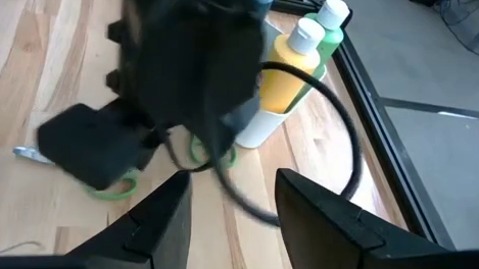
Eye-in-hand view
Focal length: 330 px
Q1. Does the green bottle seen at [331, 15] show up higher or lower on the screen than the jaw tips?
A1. higher

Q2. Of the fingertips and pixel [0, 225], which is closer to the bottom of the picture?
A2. pixel [0, 225]

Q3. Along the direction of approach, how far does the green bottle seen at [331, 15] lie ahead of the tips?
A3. 0.267 m

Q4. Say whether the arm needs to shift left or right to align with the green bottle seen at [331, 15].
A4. right

